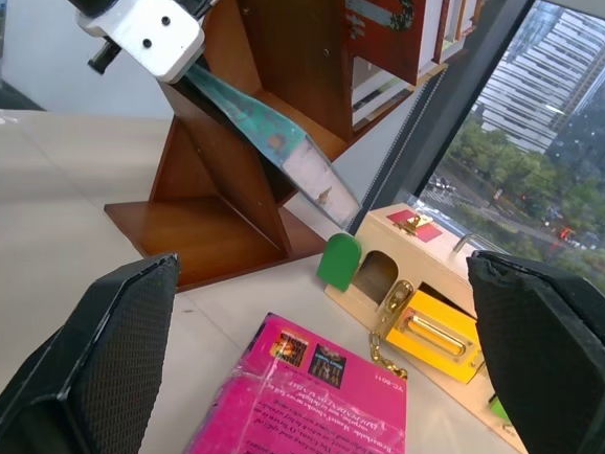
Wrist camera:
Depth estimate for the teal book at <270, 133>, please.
roughly 28.0 cm
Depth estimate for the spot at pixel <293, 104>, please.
roughly 49.5 cm
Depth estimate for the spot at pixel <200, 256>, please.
roughly 44.0 cm
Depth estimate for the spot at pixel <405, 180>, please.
roughly 80.8 cm
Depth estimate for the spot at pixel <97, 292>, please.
roughly 7.3 cm
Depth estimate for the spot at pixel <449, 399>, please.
roughly 42.8 cm
